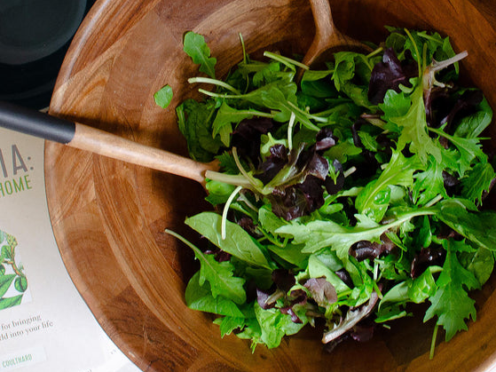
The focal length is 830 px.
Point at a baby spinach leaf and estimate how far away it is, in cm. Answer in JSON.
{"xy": [208, 299], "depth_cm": 60.9}
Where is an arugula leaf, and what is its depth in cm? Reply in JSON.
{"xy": [452, 297], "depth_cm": 57.7}
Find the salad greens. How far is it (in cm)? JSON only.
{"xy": [343, 191], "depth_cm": 58.1}
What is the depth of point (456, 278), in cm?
58.3
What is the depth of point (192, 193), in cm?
66.2
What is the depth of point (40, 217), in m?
0.739
